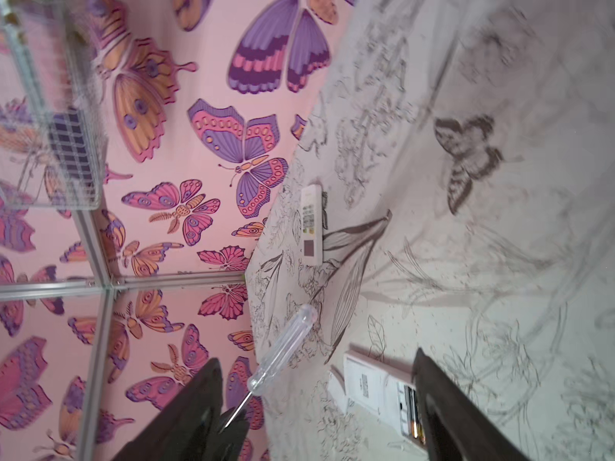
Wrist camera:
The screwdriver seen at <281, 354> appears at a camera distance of 19.8cm.
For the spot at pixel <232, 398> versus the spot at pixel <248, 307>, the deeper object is the spot at pixel <248, 307>.
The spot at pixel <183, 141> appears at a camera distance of 52.0cm.
